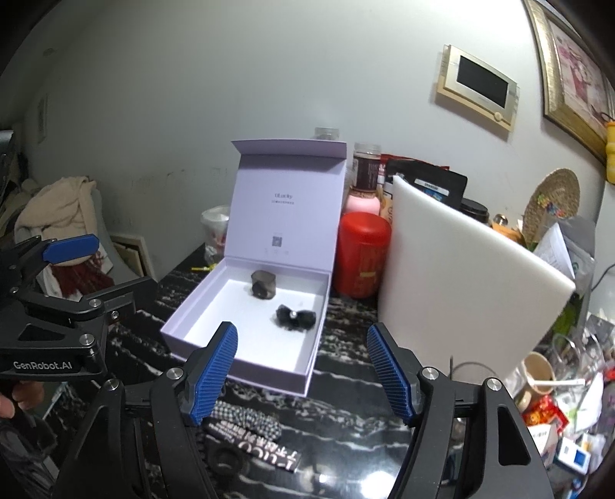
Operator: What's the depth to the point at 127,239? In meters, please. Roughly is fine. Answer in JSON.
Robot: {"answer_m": 0.89}
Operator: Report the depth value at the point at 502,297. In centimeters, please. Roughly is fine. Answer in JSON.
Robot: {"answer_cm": 17}
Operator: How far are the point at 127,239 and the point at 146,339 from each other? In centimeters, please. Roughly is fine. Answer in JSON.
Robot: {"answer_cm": 82}
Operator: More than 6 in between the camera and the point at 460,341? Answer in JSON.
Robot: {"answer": true}
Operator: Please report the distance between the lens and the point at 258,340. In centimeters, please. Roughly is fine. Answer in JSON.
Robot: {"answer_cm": 37}
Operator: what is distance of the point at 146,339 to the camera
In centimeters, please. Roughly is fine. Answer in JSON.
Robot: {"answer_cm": 34}
